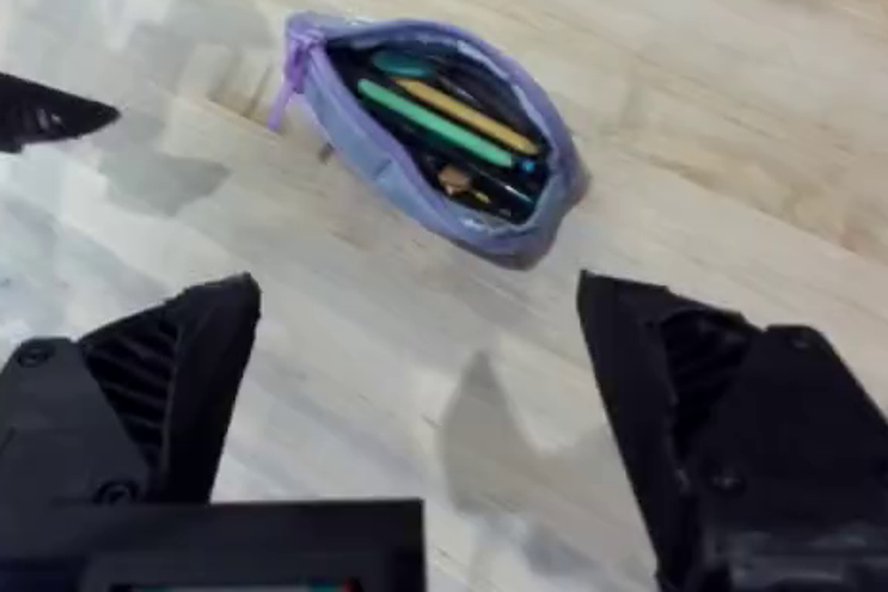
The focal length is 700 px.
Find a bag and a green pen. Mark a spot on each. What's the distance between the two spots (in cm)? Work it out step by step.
Bag: at (494, 205), depth ≈ 43.7 cm
Green pen: at (379, 94), depth ≈ 45.2 cm
Difference across the image ≈ 10.2 cm
Depth difference = 45.2 - 43.7 = 1.5 cm
Straight-line distance = √(difference across the image² + depth difference²) = √(10.2² + 1.5²) = 10.3 cm
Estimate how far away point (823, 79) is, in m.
0.434
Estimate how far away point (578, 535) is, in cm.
41.1
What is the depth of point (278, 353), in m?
0.479
